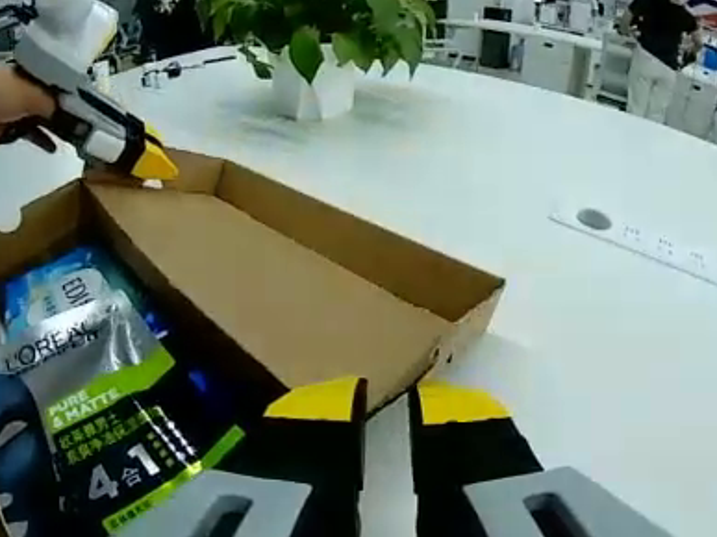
So how far away from us is the potted green plant at (319, 13) in this picture? No need to be exact. 45 centimetres
How far is the grey-green pouch at (113, 410) from me, looking through this camera? No need to be exact. 14 centimetres
Which is nearer in depth, the flat socket strip at (662, 256) or the table at (680, 382)? The table
Which sits further from the lens, the spot at (169, 271) or the spot at (275, 247)? The spot at (275, 247)
Find the depth of the spot at (445, 432). No need to be exact. 8 centimetres
Which is nearer to the camera, would you say: the spot at (614, 84) or the spot at (236, 323)? The spot at (236, 323)
